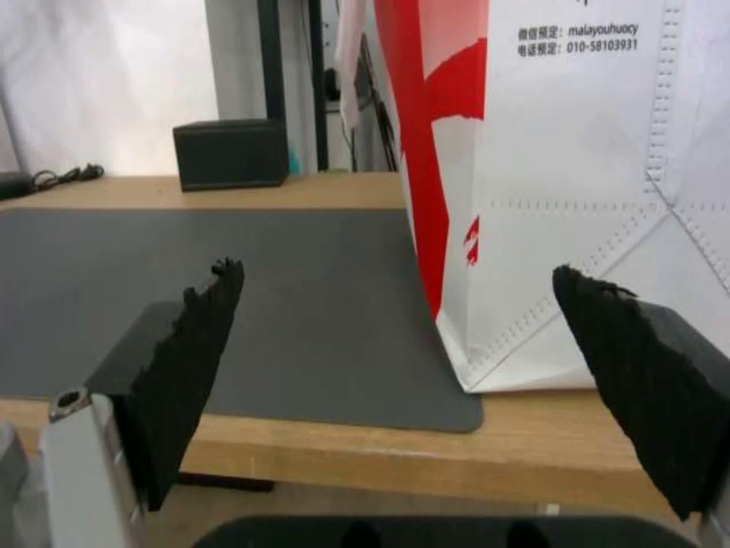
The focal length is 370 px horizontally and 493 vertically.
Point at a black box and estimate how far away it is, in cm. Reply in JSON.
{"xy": [221, 153], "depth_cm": 74.5}
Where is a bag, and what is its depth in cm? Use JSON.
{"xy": [563, 124], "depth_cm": 22.4}
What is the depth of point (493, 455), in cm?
25.2
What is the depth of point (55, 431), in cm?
7.0
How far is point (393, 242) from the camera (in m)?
0.540
